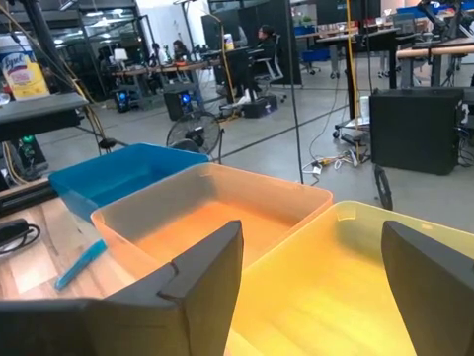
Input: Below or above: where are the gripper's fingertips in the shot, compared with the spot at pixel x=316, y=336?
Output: above
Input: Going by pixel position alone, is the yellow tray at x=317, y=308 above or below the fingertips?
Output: below
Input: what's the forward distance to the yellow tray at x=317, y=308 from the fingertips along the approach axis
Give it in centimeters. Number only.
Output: 14.1
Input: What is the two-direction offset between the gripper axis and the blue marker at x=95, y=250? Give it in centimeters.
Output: 26.9 to the left, 18.7 down
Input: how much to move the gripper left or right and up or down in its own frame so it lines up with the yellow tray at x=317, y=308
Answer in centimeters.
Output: 2.0 to the right, 16.0 down
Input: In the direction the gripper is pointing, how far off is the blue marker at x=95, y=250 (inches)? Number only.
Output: 10.9
